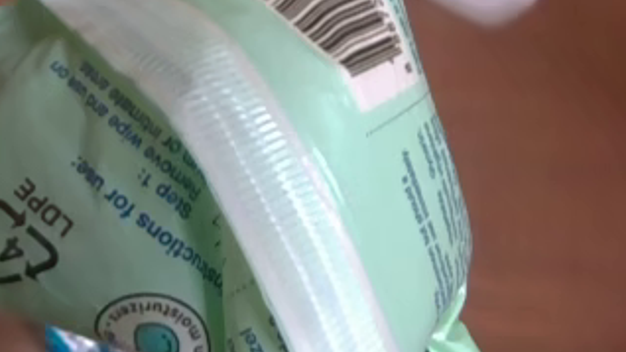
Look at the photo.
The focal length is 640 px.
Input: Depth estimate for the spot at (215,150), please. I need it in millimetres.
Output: 70mm
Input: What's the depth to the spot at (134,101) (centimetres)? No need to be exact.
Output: 8cm
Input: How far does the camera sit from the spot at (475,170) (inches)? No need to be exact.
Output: 21in
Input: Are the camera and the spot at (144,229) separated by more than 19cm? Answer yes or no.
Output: No
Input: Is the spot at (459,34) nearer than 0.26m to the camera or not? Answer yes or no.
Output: No
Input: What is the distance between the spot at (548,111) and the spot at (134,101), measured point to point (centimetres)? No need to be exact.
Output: 56cm
